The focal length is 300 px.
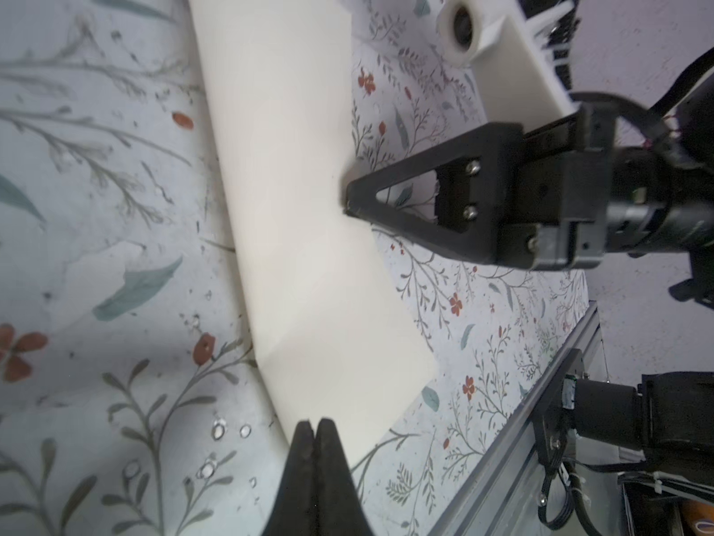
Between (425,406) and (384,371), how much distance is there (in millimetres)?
56

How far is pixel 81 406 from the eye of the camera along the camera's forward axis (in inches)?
3.20

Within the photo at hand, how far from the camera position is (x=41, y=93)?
79 mm

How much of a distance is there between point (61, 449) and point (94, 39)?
0.410ft

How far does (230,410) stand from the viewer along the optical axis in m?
0.12

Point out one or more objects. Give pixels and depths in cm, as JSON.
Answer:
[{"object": "paper", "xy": [305, 232], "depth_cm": 14.9}]

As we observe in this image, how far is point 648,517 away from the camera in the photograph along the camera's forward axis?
632 mm

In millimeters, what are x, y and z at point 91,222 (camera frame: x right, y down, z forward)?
(-87, -14, 86)

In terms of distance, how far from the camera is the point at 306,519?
6.1 centimetres

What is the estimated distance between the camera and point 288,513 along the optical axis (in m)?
0.06

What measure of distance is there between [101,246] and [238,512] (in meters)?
0.11

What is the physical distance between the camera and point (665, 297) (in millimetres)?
600

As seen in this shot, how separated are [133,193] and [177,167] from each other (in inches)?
0.74

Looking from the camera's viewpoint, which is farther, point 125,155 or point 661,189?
point 661,189

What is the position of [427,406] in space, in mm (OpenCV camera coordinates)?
(46, 89, 215)

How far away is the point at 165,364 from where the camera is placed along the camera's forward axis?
99 mm

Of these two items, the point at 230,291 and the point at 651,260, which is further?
the point at 651,260

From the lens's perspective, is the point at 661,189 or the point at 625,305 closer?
the point at 661,189
